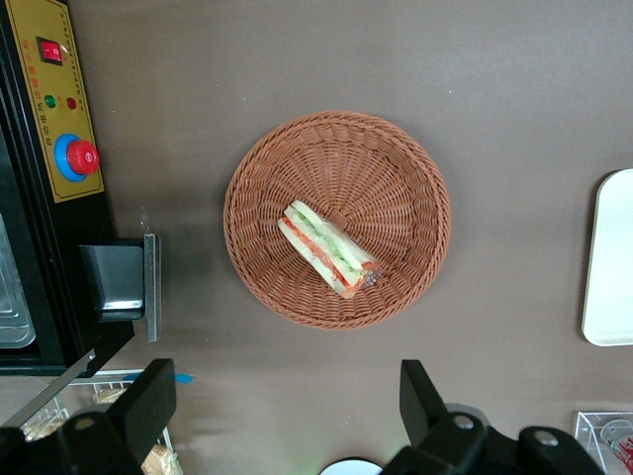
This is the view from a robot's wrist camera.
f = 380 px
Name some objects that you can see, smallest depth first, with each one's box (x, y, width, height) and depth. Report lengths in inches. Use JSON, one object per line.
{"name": "wrapped sandwich", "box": [278, 201, 102, 97], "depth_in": 17.7}
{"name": "black toaster oven", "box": [0, 0, 160, 376], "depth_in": 18.4}
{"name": "brown wicker basket", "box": [224, 111, 226, 219], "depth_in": 20.2}
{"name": "white rectangular tray", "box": [583, 169, 50, 177], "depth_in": 22.1}
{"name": "white wire basket", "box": [575, 412, 58, 63], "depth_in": 24.7}
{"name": "wrapped bread", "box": [22, 419, 42, 22], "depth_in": 25.6}
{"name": "white wire basket", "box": [21, 369, 152, 80], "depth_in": 26.7}

